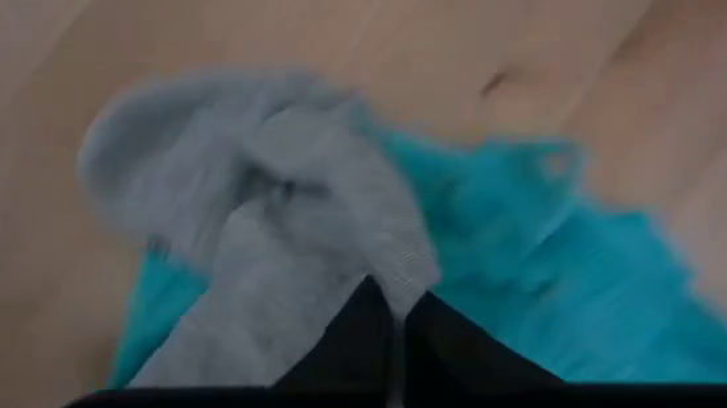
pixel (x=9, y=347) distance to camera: 15.2 cm
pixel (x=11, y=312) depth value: 15.0 cm
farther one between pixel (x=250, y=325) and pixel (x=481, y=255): pixel (x=481, y=255)
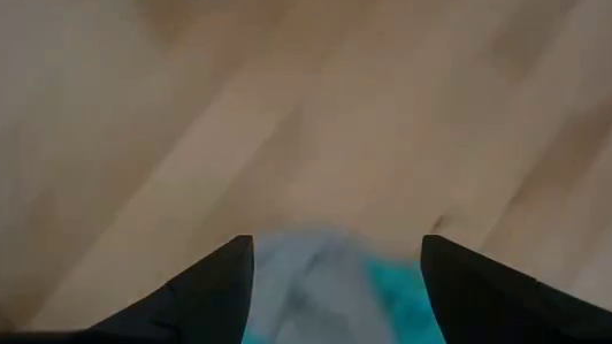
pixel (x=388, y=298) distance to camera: 25.8 cm
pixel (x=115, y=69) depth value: 23.7 cm
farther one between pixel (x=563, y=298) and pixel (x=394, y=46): pixel (x=394, y=46)
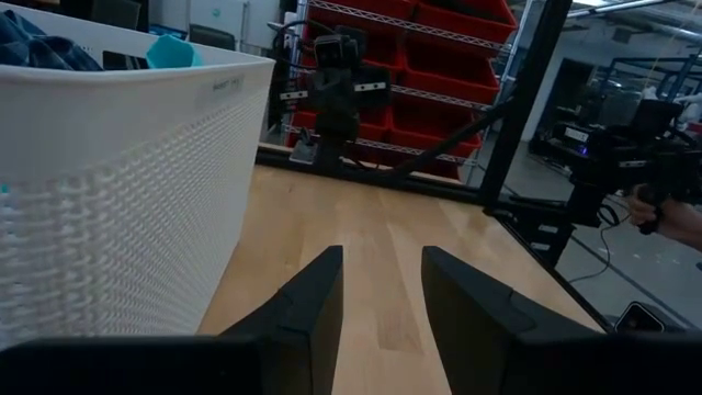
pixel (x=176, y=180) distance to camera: 16.4 cm
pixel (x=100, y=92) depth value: 9.7 cm
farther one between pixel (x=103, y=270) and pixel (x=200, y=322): pixel (x=200, y=322)
